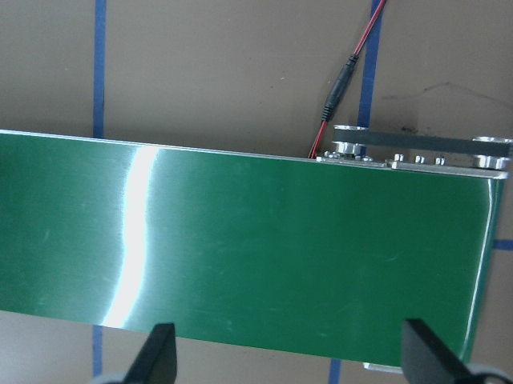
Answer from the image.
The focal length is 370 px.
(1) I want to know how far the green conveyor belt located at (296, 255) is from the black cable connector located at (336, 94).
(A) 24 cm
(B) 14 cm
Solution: B
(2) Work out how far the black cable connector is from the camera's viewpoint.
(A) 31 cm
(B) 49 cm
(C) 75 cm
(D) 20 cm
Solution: A
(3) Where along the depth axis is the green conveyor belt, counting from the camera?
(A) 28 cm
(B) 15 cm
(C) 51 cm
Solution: A
